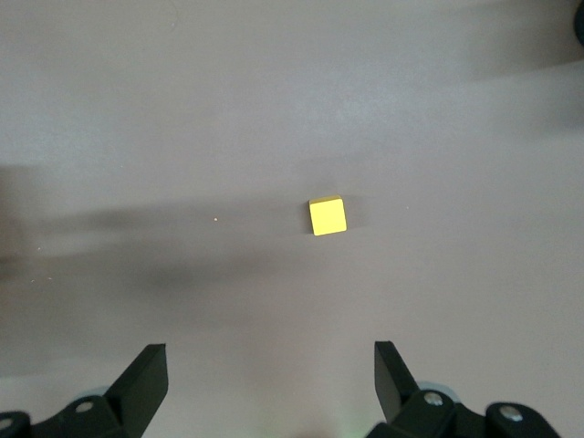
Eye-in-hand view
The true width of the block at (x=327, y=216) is 5 centimetres.
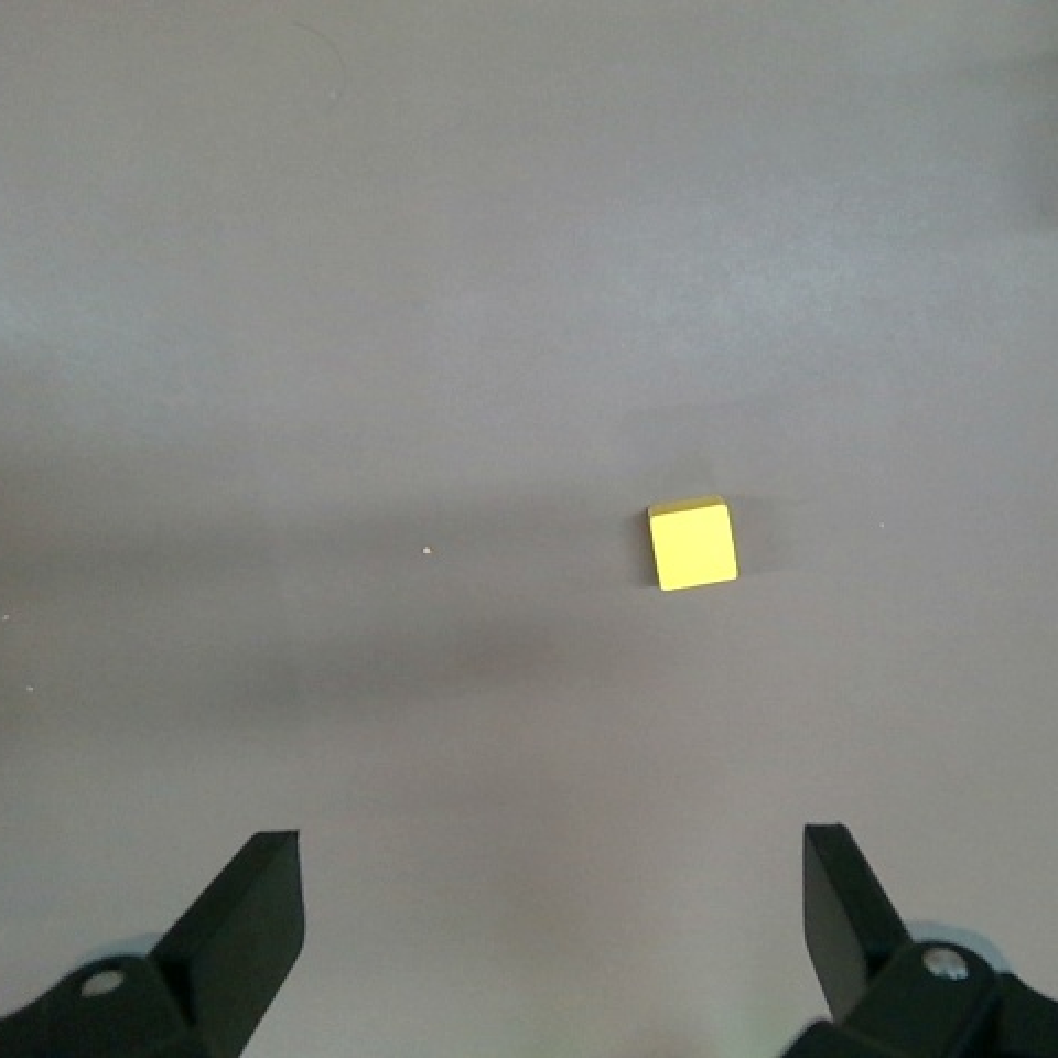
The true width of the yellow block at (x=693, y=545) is 5 centimetres.
